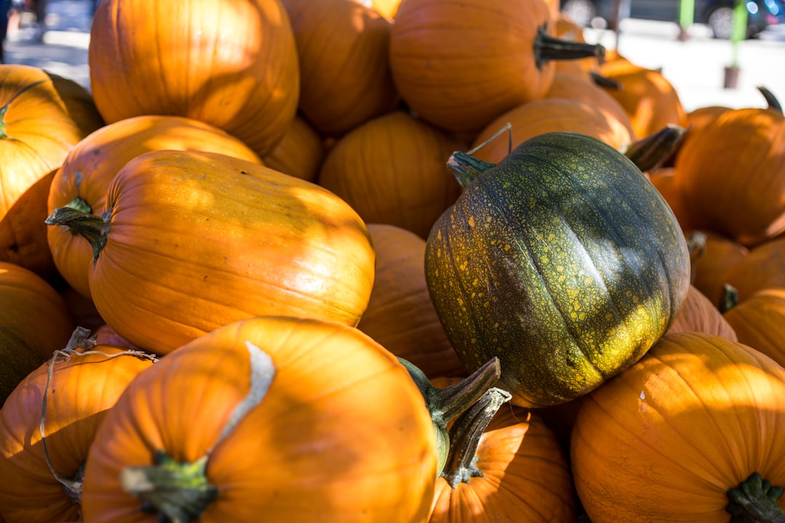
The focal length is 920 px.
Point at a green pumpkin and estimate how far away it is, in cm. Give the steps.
Position in the image: (555, 266)
Edge pixels: (524, 405), (586, 137)
Apparent size = √((586 − 524)² + (405 − 137)²) = 275 px
Real size ≈ 24.5 cm
Depth = focal length × real size ÷ apparent size = 920 × 24.5 ÷ 275 = 82.0 cm
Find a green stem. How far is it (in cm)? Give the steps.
Position in the image: (451, 399)
Edge pixels: (437, 476), (493, 357)
Apparent size = √((493 − 437)² + (476 − 357)²) = 132 px
Real size ≈ 11.1 cm
Depth = focal length × real size ÷ apparent size = 920 × 11.1 ÷ 132 = 77.4 cm
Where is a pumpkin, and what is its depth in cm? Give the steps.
Position in the image: (219, 249)
Edge pixels: (47, 221), (372, 254)
Apparent size = √((372 − 47)² + (254 − 221)²) = 327 px
Real size ≈ 28.4 cm
Depth = focal length × real size ÷ apparent size = 920 × 28.4 ÷ 327 = 79.9 cm
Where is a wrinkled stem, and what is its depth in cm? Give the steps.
Position in the image: (471, 436)
Edge pixels: (450, 485), (494, 386)
Apparent size = √((494 − 450)² + (485 − 386)²) = 108 px
Real size ≈ 9.5 cm
Depth = focal length × real size ÷ apparent size = 920 × 9.5 ÷ 108 = 80.9 cm
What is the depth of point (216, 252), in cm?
78.5
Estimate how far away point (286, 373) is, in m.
0.657
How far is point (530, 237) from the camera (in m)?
0.806
